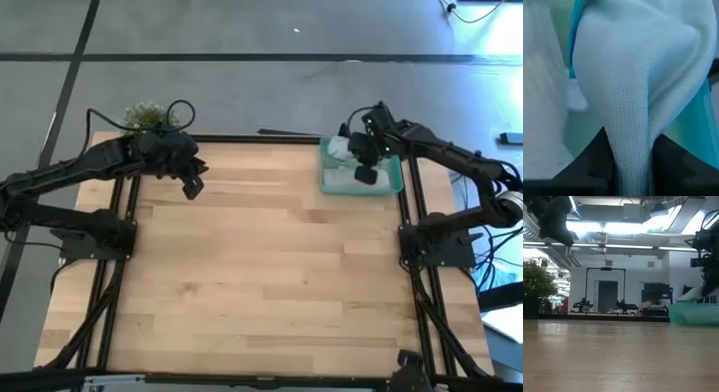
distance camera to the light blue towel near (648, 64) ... 9 cm
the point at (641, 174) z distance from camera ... 8 cm
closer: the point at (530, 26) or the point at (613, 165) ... The point at (613, 165)
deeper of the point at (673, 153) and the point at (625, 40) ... The point at (625, 40)
